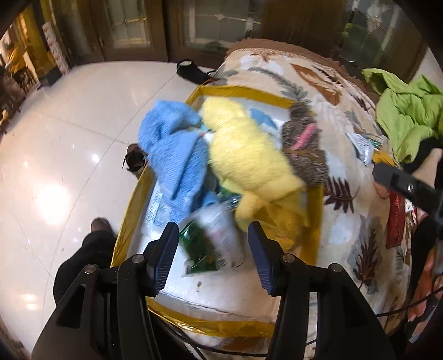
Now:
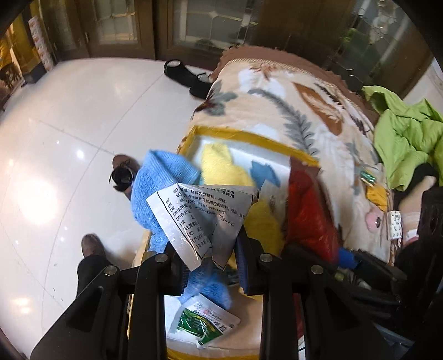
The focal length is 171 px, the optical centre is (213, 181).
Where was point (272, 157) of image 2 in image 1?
[269, 110]
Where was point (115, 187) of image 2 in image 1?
[128, 169]
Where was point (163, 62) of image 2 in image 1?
[176, 63]
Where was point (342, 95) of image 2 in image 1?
[340, 77]
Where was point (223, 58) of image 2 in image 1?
[228, 51]
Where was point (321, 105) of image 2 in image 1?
[318, 81]
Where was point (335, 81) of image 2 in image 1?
[334, 65]
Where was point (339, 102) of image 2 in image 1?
[338, 82]
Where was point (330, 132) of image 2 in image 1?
[328, 102]
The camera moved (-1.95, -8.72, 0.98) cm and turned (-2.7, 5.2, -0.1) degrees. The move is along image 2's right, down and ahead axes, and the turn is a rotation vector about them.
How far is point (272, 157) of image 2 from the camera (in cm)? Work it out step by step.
Match in image 1: (269, 110)
Lens distortion: too large to triangulate
Depth by eye ≈ 23.6 cm
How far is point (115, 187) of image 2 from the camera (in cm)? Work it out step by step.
Match in image 1: (128, 169)
Lens distortion: too large to triangulate
Depth by eye ≈ 51.1 cm
